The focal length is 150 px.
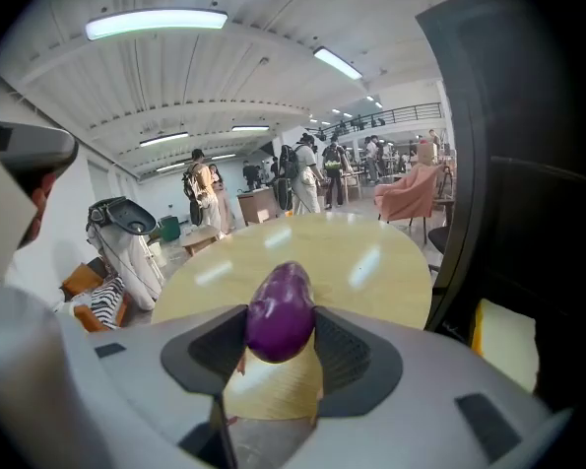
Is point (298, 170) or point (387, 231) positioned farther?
point (298, 170)

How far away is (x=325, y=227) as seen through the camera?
432 mm

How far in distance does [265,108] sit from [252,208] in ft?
8.47

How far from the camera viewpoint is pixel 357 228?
0.39 m

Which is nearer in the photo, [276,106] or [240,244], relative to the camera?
[240,244]

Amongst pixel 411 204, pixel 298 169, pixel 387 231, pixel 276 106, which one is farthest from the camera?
pixel 276 106

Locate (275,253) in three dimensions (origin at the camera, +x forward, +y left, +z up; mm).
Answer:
(347, 42, -45)

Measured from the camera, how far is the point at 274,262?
0.31 meters

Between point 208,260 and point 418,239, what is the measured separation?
2.09 metres

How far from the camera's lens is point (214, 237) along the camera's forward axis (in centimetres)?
157.8

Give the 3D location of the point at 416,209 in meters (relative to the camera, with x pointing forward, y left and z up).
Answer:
(1.366, -1.340, 0.271)

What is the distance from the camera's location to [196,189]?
1.94m

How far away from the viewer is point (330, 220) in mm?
478

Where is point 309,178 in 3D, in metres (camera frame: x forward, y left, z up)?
(1.912, -0.227, 0.741)

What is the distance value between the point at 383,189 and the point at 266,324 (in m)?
2.15

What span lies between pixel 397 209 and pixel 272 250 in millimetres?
1633

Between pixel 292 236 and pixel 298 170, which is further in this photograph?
pixel 298 170

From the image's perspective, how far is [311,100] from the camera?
314.3cm

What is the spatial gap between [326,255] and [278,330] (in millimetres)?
230

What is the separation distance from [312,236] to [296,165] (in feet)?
5.92

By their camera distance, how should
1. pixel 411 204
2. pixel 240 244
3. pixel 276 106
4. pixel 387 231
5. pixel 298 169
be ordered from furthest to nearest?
pixel 276 106 → pixel 298 169 → pixel 411 204 → pixel 240 244 → pixel 387 231

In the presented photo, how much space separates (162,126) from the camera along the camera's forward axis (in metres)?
2.21

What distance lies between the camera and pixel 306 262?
0.29 m
